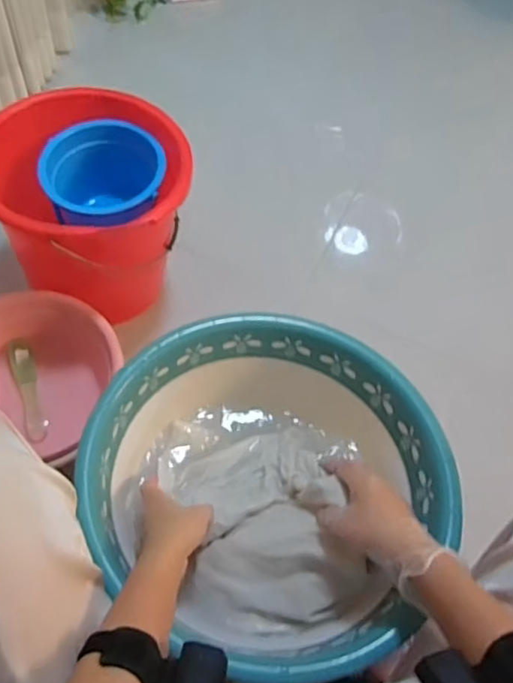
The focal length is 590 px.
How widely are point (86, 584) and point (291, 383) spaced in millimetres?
396

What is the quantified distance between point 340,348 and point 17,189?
63.0 centimetres

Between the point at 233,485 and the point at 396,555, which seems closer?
the point at 396,555

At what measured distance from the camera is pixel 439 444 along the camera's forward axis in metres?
0.62

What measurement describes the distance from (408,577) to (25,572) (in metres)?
0.31

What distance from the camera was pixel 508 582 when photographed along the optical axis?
0.52 metres

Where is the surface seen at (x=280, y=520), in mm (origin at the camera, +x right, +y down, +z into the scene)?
(23, 193, 617)

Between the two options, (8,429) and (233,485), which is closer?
(8,429)

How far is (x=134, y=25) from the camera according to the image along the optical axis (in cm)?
171.4

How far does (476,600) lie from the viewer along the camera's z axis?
455 millimetres

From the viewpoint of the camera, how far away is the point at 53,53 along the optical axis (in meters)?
1.48

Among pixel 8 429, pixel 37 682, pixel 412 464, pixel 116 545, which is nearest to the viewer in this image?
pixel 37 682

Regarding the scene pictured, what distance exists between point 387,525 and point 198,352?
0.28 metres

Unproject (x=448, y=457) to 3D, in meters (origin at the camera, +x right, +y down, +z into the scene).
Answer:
(0.192, 0.122, 0.617)

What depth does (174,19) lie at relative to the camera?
1.77 metres

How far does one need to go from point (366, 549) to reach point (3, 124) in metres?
0.82

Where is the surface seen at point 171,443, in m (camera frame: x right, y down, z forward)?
(-0.105, 0.126, 0.694)

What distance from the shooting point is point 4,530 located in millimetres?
423

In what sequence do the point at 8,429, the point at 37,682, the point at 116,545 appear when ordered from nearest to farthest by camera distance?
the point at 37,682 → the point at 8,429 → the point at 116,545

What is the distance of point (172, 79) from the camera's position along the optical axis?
1877 millimetres

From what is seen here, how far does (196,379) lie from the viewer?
769 mm

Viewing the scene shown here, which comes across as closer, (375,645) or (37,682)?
(37,682)

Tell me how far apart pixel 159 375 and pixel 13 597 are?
295 mm
